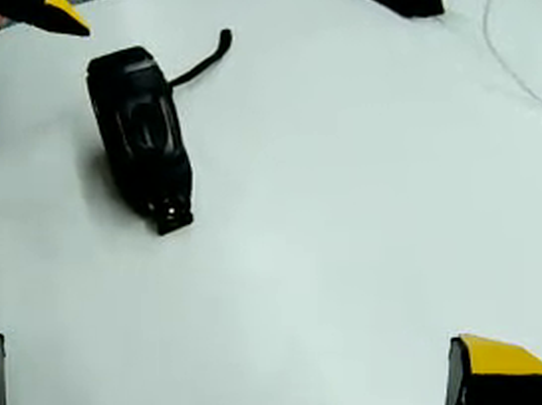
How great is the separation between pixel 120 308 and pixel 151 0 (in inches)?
15.99

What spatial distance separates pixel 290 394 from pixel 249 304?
0.177 ft

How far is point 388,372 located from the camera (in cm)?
19.7

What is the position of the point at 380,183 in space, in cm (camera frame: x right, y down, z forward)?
(7.4, -1.1, 27.9)

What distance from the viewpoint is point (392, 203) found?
10.55 inches

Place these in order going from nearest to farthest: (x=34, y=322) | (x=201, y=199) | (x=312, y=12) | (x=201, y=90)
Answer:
(x=34, y=322) → (x=201, y=199) → (x=201, y=90) → (x=312, y=12)

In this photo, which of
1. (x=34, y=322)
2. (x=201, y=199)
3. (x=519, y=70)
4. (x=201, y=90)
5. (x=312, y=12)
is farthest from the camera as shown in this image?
(x=312, y=12)

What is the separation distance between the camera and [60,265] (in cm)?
22.6

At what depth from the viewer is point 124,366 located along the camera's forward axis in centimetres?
19.2

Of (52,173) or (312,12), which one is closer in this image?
(52,173)

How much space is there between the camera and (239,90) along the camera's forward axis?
1.122 ft

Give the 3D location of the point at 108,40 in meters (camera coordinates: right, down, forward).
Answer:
(-0.174, -0.170, 0.401)

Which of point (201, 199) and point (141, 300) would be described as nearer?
point (141, 300)

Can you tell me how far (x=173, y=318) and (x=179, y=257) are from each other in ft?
0.13

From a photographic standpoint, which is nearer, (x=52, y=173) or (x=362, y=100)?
(x=52, y=173)

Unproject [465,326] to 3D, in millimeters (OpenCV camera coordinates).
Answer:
(109, 73, 212)

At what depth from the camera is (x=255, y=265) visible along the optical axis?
0.24m

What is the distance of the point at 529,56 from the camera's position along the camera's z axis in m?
0.41

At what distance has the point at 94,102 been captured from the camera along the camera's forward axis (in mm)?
230

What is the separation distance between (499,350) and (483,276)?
15.1 cm

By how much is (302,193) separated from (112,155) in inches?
4.91

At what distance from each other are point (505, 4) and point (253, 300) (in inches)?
22.64

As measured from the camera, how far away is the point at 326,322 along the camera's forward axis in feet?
0.70
